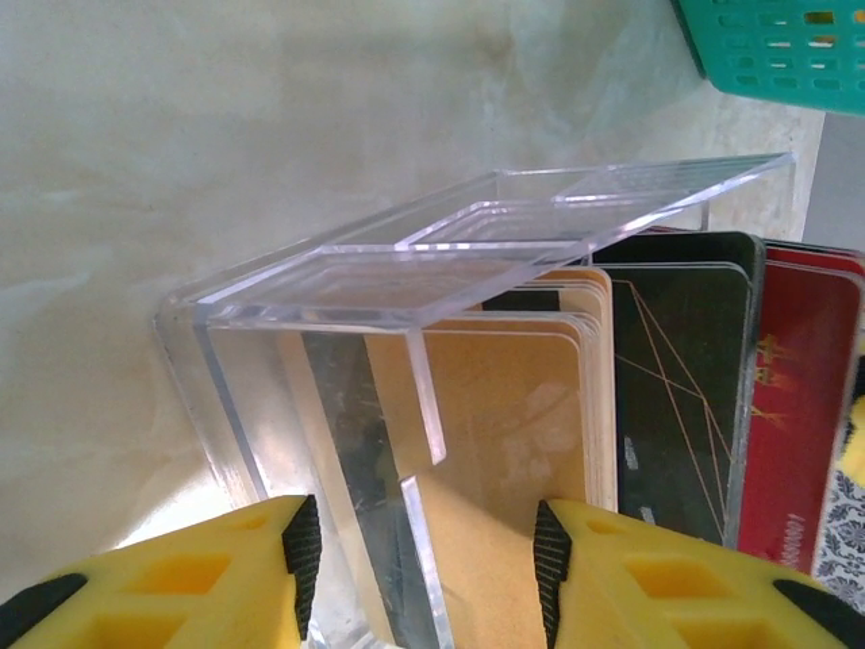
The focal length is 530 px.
How far left or right should I steer the arm to line up with the black card at (683, 318)? Report lengths in millimeters. -> Right 47 millimeters.
Across and up/down, how far is the red VIP card at (808, 323) from where the TCP is pointing? Report lengths in millimeters. -> Right 78 millimeters, up 26 millimeters.
tcp to the black card at (683, 318) along the approach axis, how far
Report lengths in millimeters. -> 21 millimeters.
Report the depth value at the red VIP card at (808, 323). Report lengths in millimeters. -> 108 millimeters.
